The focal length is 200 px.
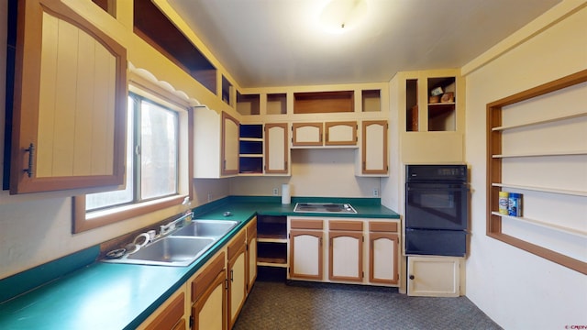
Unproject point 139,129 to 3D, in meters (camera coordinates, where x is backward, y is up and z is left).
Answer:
(-1.53, 0.27, 1.16)

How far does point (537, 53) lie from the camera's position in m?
1.44

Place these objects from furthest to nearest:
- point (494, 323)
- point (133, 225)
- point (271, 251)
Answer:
point (271, 251), point (494, 323), point (133, 225)

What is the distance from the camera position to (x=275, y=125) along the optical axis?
2596mm

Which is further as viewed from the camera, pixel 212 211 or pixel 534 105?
pixel 212 211

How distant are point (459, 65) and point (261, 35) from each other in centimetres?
202

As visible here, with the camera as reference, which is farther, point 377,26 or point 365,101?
point 365,101

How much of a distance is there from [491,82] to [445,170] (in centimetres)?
86

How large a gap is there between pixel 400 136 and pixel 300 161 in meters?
1.28

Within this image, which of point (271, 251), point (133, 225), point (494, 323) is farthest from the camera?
point (271, 251)

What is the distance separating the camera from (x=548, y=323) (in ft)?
4.52

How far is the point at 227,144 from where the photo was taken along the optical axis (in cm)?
215

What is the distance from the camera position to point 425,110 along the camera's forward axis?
2.18m

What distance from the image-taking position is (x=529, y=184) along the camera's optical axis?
1.52 meters

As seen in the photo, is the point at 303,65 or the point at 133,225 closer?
the point at 133,225

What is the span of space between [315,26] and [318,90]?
112cm

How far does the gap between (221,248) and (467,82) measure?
2798 millimetres

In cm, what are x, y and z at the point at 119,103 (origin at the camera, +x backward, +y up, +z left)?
(-87, 27, 75)

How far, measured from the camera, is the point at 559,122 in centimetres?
134

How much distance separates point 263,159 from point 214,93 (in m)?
1.01

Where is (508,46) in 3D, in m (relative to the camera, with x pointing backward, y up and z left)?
(-1.61, 0.94, -1.71)

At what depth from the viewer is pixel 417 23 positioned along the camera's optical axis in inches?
57.4

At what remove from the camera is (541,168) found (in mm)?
1443
